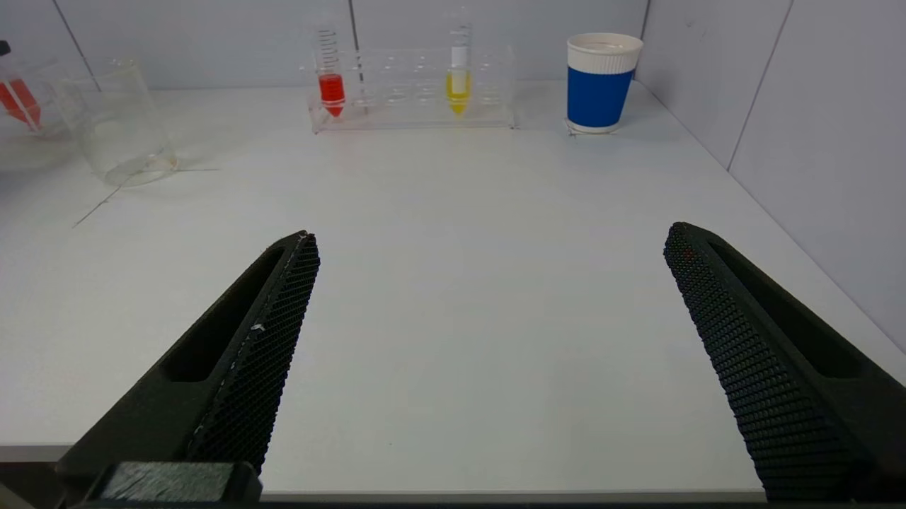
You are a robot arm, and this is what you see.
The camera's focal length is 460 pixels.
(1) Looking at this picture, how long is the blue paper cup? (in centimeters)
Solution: 10.8 centimetres
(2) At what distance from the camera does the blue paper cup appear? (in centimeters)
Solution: 45.5 centimetres
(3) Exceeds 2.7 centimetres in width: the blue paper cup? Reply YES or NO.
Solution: YES
